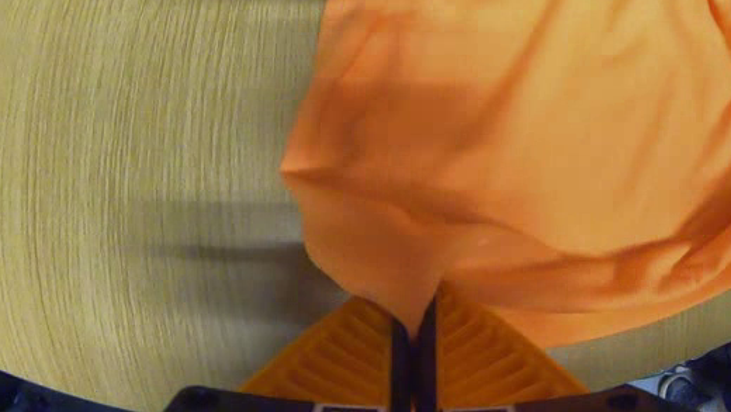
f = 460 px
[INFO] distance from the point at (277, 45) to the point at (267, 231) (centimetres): 10.0
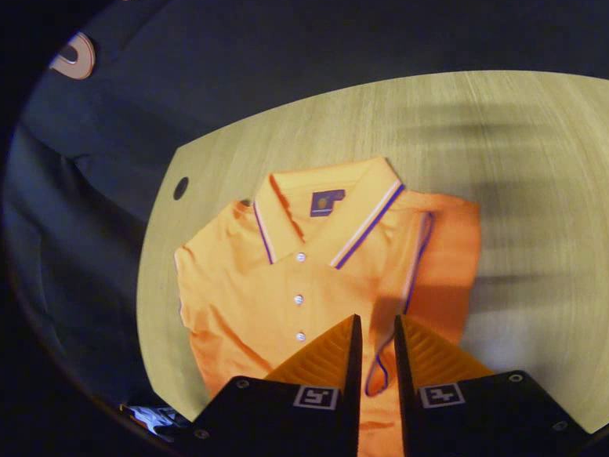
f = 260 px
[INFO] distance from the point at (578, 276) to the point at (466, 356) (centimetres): 14.0
